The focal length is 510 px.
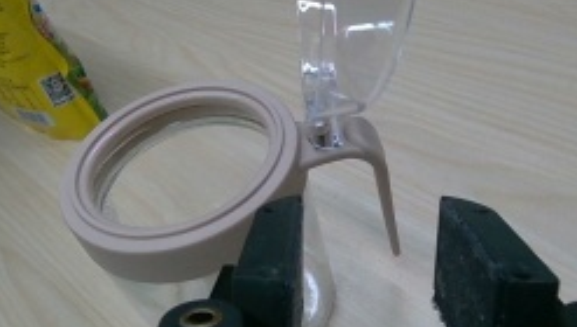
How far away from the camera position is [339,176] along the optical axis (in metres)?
0.280

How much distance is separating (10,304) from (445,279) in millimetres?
240

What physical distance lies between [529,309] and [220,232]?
0.089 m

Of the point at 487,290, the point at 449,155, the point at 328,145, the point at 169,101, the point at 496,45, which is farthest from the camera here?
the point at 496,45

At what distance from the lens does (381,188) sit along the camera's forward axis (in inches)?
7.02

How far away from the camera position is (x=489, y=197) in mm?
249

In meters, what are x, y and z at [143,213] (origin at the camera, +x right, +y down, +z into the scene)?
(-0.080, 0.029, 0.287)

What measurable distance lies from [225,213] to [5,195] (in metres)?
0.236

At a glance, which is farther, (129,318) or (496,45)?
(496,45)

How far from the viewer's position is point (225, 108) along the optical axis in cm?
19.1

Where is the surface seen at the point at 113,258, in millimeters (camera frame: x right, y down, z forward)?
(-50, 27, 146)

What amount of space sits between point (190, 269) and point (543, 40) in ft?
0.970

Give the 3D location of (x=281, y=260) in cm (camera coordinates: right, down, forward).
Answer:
(-0.1, 1.5, 7.8)

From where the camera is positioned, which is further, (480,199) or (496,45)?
(496,45)

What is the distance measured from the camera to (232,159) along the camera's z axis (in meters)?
0.305

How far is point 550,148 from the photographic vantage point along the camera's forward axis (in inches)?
10.43

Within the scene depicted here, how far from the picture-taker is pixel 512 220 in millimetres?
236

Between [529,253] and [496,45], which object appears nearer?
[529,253]

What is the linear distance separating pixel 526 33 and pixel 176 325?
0.346 metres

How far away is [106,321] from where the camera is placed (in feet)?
0.788

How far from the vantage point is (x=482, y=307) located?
2.97 inches

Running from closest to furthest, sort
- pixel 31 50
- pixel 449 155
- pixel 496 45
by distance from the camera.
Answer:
pixel 449 155, pixel 31 50, pixel 496 45

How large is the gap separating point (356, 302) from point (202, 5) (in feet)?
1.074
